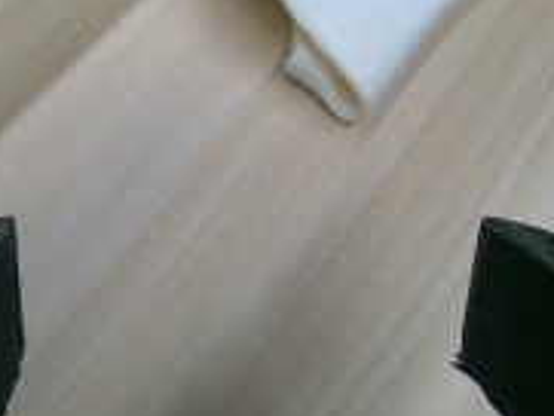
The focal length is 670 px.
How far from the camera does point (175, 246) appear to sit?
15.6cm

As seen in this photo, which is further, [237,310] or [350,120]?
[350,120]

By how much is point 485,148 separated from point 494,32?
3.7 centimetres

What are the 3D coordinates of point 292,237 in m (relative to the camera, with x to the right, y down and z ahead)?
(0.003, 0.007, 0.161)

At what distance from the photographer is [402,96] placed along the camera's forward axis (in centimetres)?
18.1

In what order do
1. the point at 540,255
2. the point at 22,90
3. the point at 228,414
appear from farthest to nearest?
the point at 22,90, the point at 228,414, the point at 540,255

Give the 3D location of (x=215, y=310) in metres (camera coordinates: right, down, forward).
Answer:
(-0.014, 0.024, 0.152)

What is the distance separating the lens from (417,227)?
0.549ft

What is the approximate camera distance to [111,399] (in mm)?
141

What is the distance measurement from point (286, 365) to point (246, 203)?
0.040 m

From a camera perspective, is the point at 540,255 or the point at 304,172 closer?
the point at 540,255

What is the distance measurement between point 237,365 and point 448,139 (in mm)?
80

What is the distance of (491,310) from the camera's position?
98 mm

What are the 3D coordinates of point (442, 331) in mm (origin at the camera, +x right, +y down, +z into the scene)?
(37, 29, 159)

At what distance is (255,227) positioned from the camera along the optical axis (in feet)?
0.528

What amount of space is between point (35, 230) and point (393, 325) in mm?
86

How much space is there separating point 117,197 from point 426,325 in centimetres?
7.8

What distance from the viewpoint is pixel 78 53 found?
0.171 m

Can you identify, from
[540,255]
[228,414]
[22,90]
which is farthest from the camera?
[22,90]

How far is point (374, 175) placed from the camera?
0.171 m

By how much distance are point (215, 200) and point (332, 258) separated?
31 mm

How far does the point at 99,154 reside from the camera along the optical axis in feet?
0.529

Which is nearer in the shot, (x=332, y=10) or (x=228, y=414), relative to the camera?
(x=228, y=414)
